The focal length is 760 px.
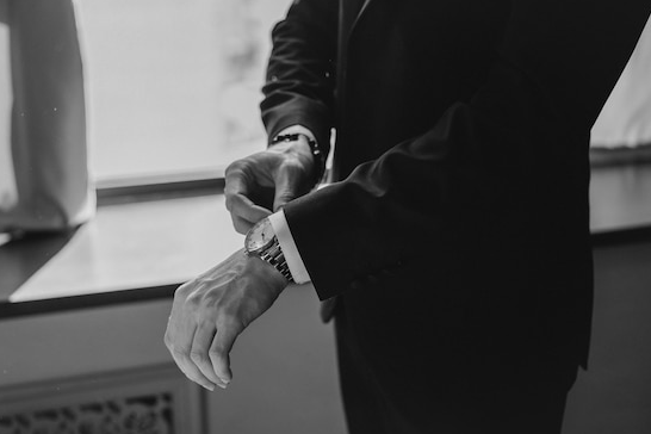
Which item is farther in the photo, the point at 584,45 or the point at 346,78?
the point at 346,78

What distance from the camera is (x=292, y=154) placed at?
0.94 meters

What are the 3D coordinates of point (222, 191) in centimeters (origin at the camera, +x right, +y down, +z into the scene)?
(-24, -6, 175)

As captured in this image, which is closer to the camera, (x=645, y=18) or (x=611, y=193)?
(x=645, y=18)

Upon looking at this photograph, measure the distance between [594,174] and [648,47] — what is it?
0.31 meters

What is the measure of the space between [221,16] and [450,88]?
38.7 inches

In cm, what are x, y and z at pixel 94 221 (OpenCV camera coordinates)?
(-48, 1, 159)

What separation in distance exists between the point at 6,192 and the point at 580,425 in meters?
1.24

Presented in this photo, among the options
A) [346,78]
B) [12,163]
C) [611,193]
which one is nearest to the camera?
[346,78]

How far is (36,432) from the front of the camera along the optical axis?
1.33m

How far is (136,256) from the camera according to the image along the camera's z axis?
1.41 m

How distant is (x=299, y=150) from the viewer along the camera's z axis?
944 millimetres

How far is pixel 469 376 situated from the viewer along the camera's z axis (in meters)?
0.88

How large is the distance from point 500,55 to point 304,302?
32.7 inches

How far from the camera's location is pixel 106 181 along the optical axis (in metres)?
1.69

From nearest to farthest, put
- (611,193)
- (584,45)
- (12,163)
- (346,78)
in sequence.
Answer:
(584,45) → (346,78) → (12,163) → (611,193)

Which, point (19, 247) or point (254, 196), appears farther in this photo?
point (19, 247)

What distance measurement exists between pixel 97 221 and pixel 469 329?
0.98 m

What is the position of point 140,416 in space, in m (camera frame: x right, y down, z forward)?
(-0.33, 0.36, 1.37)

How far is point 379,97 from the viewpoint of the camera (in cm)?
83

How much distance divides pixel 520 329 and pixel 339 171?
291 mm

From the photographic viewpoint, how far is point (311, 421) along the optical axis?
57.9 inches

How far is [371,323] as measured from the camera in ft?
3.00
